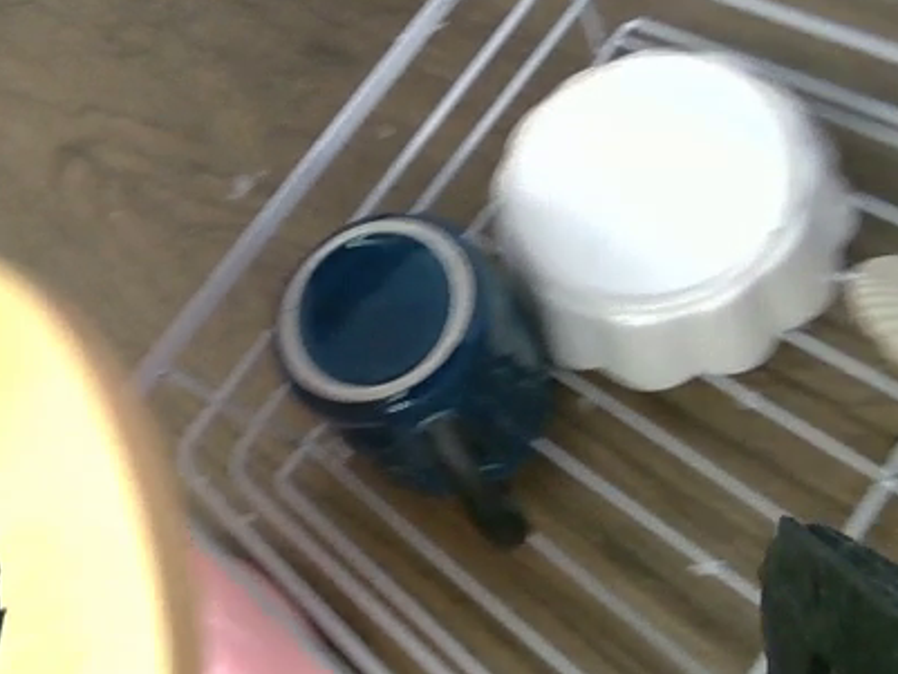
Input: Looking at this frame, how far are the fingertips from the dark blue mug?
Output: around 20.0 cm
